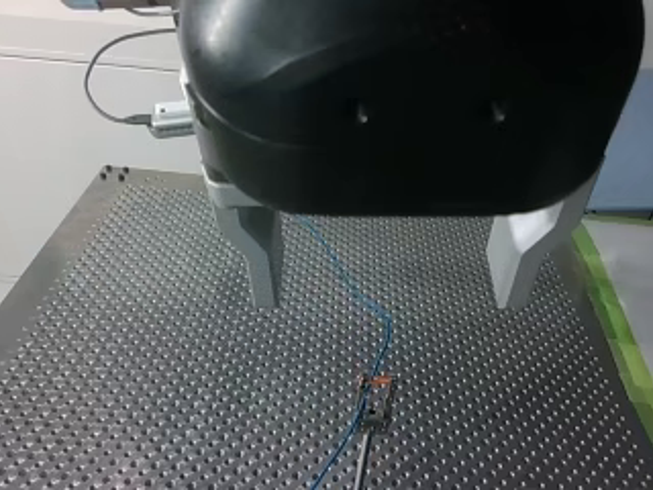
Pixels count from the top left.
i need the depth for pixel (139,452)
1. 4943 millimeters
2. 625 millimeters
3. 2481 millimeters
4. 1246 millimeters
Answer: 2.
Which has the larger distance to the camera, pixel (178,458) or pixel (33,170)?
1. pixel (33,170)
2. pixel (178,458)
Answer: 1.
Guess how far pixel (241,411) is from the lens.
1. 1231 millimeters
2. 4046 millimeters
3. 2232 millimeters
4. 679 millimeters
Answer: 4.
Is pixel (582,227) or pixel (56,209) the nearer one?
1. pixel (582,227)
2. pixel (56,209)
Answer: 1.
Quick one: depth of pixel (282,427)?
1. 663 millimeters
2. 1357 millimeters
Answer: 1.
